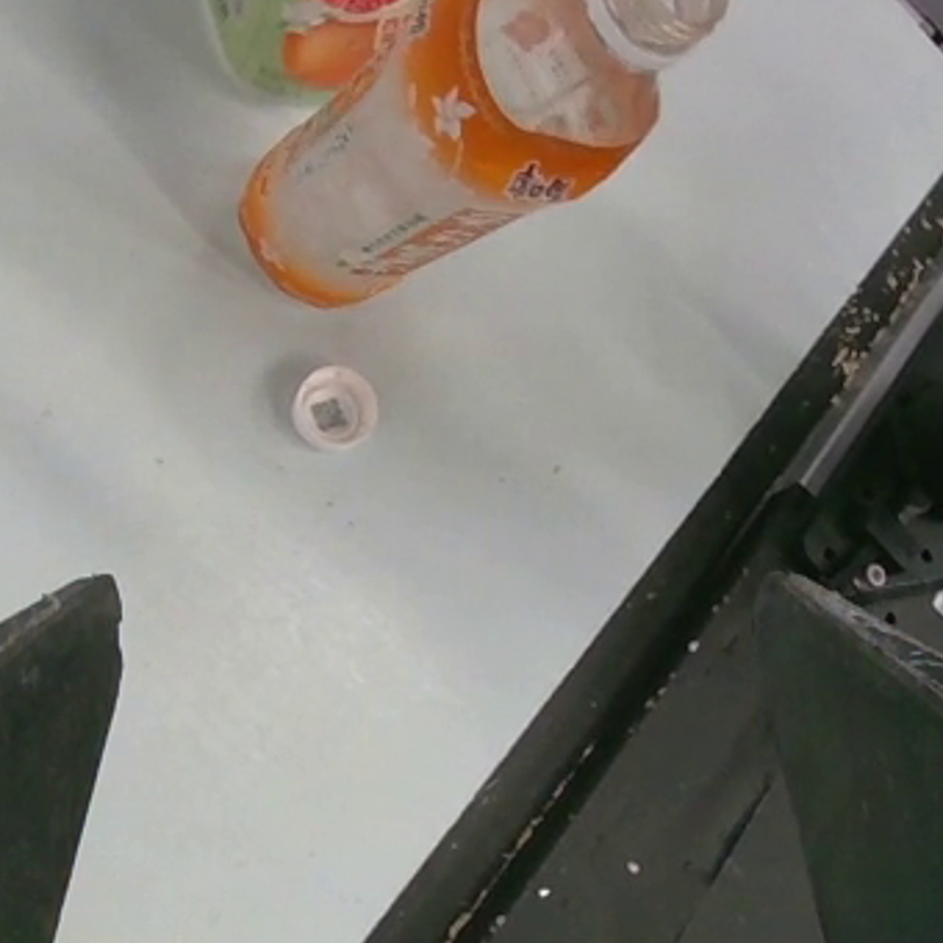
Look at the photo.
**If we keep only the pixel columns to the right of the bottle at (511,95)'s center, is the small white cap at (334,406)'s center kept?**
No.

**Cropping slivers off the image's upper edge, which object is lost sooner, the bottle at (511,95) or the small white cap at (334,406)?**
The bottle.

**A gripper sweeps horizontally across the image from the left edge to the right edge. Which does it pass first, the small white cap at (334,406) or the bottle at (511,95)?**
The small white cap.

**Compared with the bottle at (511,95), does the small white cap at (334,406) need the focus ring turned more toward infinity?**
Yes.

